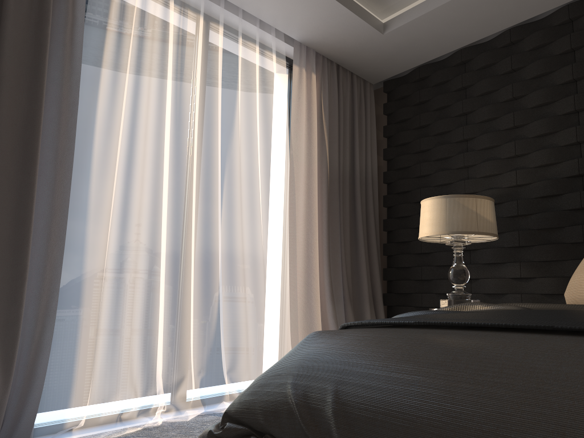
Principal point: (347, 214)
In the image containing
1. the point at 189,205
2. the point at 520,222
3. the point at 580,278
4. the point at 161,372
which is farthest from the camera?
the point at 520,222

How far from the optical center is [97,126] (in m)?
2.49

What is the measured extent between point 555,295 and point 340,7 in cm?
224

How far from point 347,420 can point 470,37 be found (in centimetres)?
315

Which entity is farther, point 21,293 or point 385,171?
point 385,171

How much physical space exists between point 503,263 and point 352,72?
2022 mm

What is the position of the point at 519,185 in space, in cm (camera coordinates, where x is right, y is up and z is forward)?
(112, 19, 325)

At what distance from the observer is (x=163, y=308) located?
2.73 meters

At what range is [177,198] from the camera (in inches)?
110

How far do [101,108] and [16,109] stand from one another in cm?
44

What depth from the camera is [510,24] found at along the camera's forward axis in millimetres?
3394

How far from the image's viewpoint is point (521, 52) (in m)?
3.38

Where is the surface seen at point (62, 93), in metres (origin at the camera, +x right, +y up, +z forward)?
(-1.30, 0.55, 2.29)

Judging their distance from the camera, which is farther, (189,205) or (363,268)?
(363,268)

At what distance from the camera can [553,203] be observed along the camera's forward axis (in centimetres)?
309

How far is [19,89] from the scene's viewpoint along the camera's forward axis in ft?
7.04

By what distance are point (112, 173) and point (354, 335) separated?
1.73m

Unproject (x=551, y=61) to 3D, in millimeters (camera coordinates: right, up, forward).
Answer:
(1299, 969, 3183)

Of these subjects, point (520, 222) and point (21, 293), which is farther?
point (520, 222)

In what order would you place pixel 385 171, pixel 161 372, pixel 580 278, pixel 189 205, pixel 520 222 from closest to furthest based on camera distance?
pixel 580 278 → pixel 161 372 → pixel 189 205 → pixel 520 222 → pixel 385 171

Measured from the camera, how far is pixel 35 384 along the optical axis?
81.8 inches

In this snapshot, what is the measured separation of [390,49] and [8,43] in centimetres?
246

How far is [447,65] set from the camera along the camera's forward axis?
3835 millimetres
